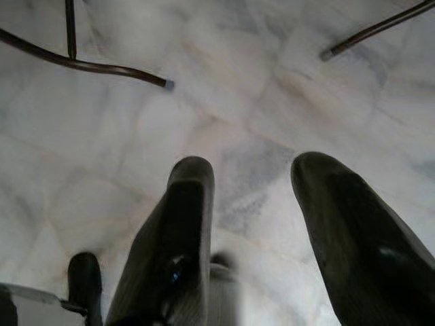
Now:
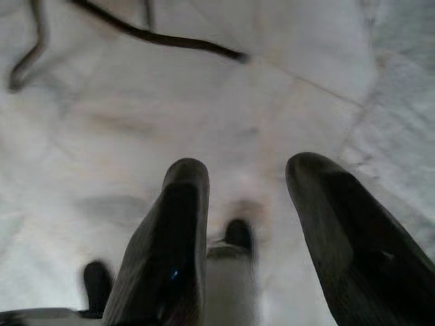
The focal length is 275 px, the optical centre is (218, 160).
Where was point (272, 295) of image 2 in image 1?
hidden
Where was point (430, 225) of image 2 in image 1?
out of view
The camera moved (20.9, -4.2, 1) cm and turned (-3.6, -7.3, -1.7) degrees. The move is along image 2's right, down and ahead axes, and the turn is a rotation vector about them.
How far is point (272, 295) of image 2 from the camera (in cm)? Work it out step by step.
Match in image 1: hidden, so can't triangulate
Depth ≈ 60.2 cm
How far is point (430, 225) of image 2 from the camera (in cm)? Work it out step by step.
Match in image 1: out of view, so can't triangulate
Depth ≈ 59.0 cm
